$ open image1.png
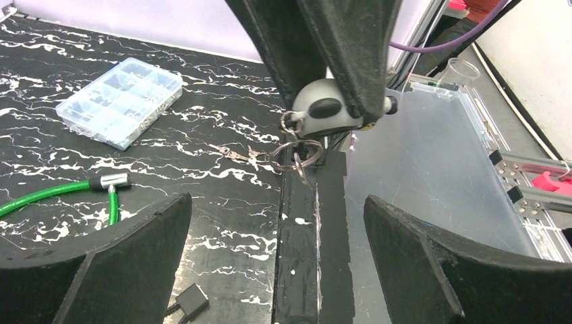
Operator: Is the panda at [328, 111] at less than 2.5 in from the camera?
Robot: Nope.
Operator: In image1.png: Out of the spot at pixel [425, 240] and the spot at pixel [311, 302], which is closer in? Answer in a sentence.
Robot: The spot at pixel [425, 240] is nearer.
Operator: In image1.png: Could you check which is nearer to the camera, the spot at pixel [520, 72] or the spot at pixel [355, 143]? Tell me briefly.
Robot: the spot at pixel [355, 143]
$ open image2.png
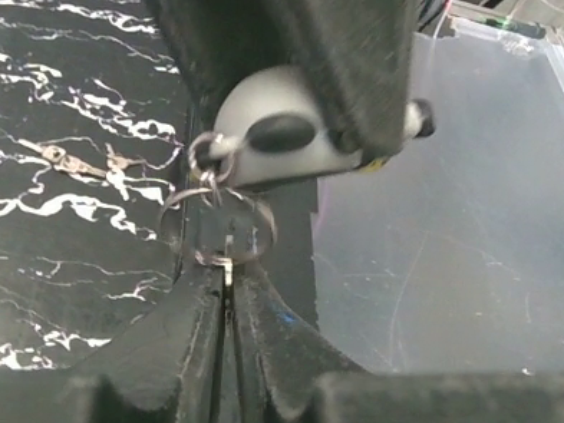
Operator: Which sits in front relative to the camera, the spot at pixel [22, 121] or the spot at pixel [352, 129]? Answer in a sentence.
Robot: It's the spot at pixel [352, 129].
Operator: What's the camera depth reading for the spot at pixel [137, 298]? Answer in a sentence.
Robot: The depth is 18.9 in.
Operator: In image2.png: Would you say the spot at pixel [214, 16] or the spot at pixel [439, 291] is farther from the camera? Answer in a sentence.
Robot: The spot at pixel [439, 291] is further.
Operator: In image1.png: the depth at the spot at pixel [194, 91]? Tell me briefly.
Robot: Maybe 26.0 in.
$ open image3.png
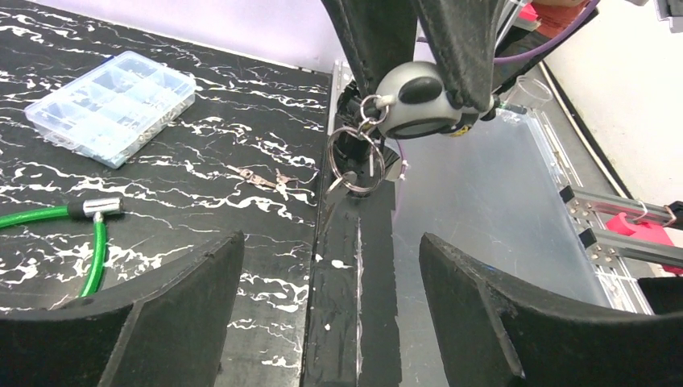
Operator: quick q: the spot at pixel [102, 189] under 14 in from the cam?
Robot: Nope.
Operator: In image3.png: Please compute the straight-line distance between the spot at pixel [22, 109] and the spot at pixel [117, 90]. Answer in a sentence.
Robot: I'd say 5.3 in.
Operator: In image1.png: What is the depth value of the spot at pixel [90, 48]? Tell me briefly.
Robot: Depth: 27.1 in.
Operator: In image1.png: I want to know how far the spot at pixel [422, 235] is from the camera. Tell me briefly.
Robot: Estimated at 3.6 in.
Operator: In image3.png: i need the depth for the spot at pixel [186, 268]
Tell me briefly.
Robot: 3.9 in.
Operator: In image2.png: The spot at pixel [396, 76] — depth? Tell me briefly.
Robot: Around 4.2 in.
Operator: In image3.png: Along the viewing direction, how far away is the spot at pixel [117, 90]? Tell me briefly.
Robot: Estimated at 21.1 in.
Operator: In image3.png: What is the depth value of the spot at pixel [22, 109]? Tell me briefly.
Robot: Maybe 20.1 in.
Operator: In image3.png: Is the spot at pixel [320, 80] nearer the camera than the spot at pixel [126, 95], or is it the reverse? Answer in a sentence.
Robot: The spot at pixel [126, 95] is closer.
